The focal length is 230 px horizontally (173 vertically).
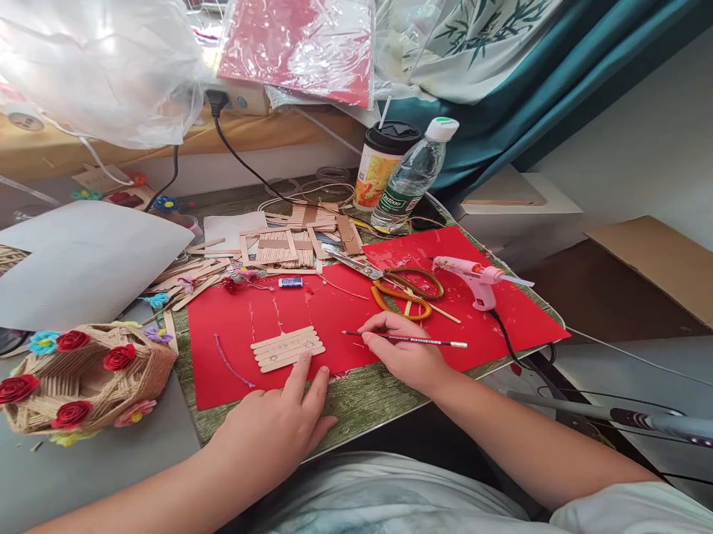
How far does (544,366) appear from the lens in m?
1.112

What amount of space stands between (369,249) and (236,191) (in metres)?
0.326

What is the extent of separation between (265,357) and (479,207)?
26.09 inches

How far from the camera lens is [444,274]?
1.418ft

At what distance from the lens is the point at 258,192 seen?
0.482m

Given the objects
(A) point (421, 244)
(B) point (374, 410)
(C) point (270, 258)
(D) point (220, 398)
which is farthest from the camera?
(A) point (421, 244)

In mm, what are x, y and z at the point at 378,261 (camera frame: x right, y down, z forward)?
(34, -12, 429)

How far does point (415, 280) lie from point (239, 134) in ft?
1.358

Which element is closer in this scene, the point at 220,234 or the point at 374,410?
the point at 374,410

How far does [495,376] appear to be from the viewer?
102.6 centimetres

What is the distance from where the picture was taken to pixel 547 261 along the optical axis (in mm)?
829

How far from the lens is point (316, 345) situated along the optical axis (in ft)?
1.063

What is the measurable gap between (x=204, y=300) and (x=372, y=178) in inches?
14.98

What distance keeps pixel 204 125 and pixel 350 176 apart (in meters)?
0.297

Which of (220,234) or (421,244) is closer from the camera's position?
(220,234)

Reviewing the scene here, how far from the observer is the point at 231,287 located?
0.336 meters

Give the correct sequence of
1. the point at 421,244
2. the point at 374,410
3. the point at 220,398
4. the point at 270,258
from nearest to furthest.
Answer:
the point at 220,398
the point at 374,410
the point at 270,258
the point at 421,244

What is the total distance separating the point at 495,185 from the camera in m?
0.723

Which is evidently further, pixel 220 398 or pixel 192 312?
pixel 192 312

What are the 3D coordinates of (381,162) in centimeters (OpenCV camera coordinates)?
(3.4, -21.1, 37.8)

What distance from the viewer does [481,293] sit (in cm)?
39.0

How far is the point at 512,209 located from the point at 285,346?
0.706 m

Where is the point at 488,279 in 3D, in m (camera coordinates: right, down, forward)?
(0.180, 0.025, 0.359)
